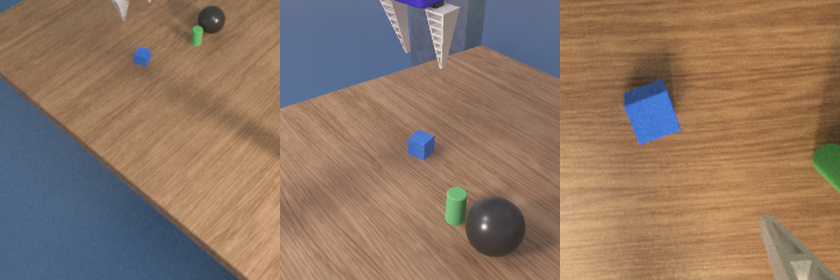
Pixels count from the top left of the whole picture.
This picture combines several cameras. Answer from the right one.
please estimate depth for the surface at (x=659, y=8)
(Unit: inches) 9.5 in.
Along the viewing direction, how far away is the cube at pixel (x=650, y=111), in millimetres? 240 mm.
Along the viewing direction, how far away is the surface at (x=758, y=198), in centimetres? 31.8 cm.
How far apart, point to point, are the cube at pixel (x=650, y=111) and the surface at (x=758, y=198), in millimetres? 125 mm.
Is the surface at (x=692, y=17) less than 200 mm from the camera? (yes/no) No.
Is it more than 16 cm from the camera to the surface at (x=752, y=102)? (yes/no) Yes.
